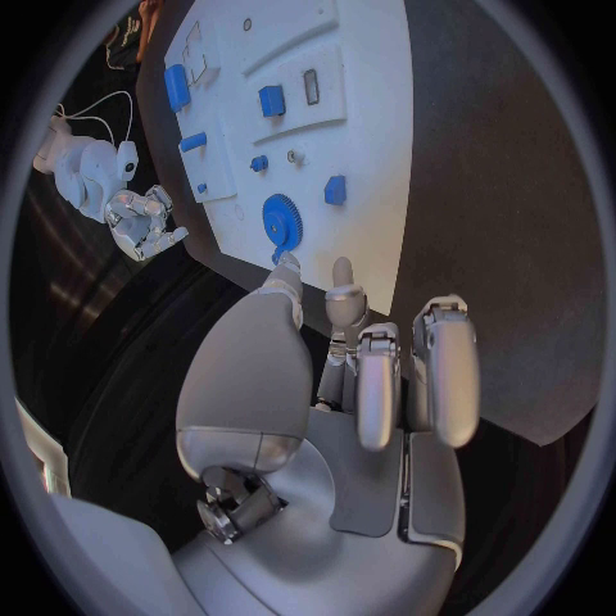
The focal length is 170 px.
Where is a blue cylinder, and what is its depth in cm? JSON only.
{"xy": [198, 140], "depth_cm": 17.3}
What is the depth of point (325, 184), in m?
0.159
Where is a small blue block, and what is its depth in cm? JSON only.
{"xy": [336, 186], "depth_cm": 13.7}
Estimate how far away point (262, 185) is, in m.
0.204
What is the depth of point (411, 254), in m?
0.149
